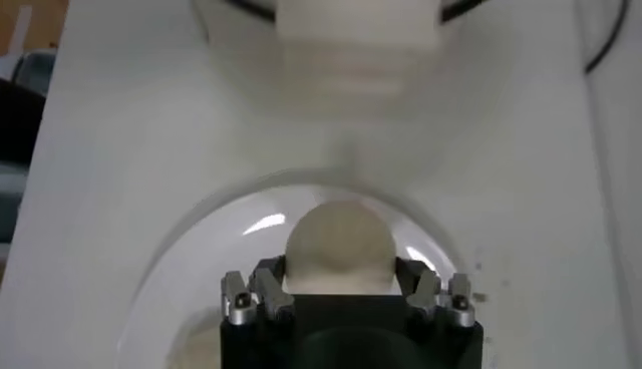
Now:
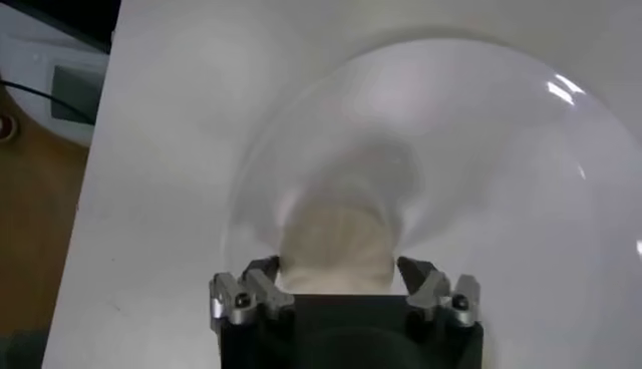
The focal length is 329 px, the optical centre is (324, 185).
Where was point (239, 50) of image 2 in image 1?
[127, 217]
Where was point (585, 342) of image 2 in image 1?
out of view
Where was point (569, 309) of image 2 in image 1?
out of view
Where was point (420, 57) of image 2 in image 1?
[260, 209]
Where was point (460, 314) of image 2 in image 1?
on the gripper
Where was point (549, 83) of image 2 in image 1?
hidden
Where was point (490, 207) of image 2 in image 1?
hidden
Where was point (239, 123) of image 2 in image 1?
[129, 275]
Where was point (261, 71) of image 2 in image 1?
[145, 231]
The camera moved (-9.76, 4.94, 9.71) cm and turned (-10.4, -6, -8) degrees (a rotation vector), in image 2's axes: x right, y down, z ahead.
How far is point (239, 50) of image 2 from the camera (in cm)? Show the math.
Same point in image 1: (127, 217)
Lens distortion: small
With the camera's turn undone = (127, 217) rotated by (10.4, 6, 8) degrees = (172, 133)
Shift in y = 133 - 50 = 83 px
Pixels from centre = 133 - 185 = -52 px
Depth = (focal length * move down - pixels from centre * move ahead) / shift = (329 * 4.94 - (-52) * 9.71) / 83 = (1625.26 - (-504.92)) / 83 = 2130.18 / 83 = 25.7 cm
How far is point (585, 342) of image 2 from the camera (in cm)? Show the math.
Same point in image 1: out of view, so can't triangulate
Depth by eye ≈ 24.3 cm
